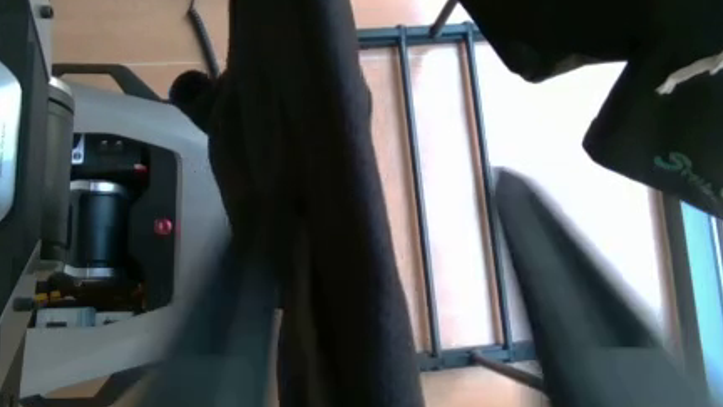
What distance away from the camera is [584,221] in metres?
1.22

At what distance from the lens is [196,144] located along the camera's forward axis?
94.4 cm

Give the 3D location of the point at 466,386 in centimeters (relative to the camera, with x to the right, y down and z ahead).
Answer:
(23.0, 40.1, 118.4)

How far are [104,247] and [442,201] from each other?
69.2 centimetres

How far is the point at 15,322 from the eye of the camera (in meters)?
0.35

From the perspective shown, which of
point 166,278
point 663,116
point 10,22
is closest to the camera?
point 10,22

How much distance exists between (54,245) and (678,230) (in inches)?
48.33

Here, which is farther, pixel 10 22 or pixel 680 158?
pixel 680 158

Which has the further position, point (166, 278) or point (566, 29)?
point (166, 278)

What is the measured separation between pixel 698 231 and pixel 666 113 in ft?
2.72

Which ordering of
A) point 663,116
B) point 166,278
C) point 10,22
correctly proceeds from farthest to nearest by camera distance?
1. point 166,278
2. point 663,116
3. point 10,22

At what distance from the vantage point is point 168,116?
95.1 cm

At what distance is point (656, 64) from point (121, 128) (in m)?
0.82

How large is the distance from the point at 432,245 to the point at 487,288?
154 millimetres

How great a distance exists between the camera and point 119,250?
37.64 inches

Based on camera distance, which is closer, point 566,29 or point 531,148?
point 566,29

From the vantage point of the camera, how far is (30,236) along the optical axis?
14.90 inches

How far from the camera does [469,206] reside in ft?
3.96

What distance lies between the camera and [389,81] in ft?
4.05

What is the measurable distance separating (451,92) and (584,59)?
68.6cm

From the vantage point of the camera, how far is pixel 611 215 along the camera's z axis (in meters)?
1.22

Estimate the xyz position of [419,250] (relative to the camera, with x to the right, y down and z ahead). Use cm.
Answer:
(12.7, 10.3, 119.0)

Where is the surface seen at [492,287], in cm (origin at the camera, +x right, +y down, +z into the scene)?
(29.0, 18.5, 119.5)
